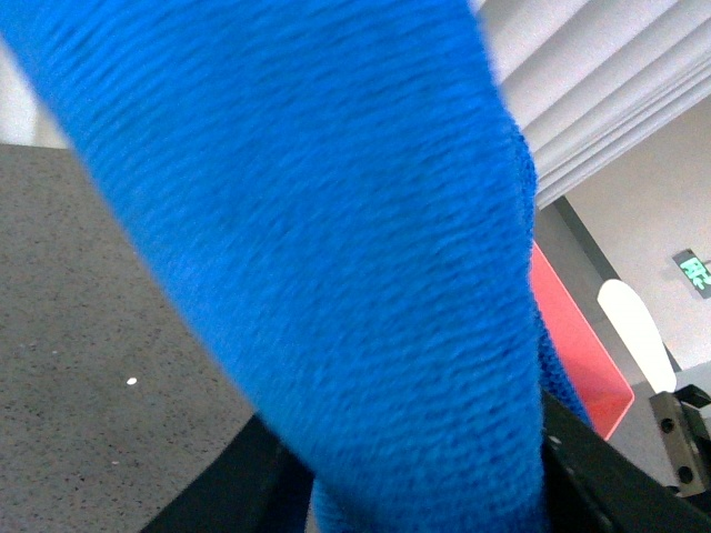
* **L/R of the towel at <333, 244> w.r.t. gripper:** left
